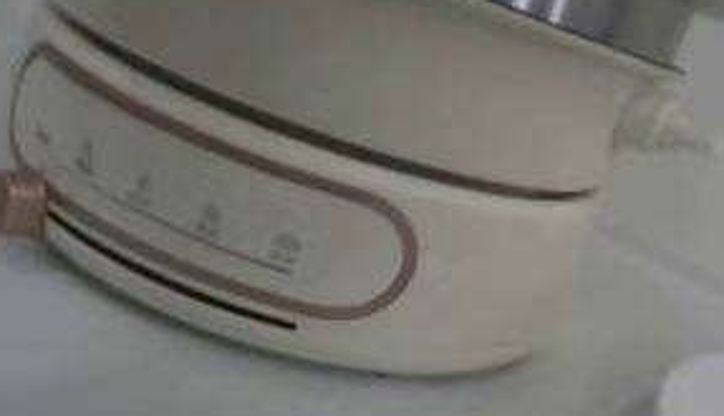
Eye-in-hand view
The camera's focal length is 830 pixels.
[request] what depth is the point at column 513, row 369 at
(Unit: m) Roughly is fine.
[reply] About 0.39 m
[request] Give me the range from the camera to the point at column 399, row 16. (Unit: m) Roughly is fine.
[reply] About 0.27 m
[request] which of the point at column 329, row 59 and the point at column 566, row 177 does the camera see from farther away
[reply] The point at column 566, row 177
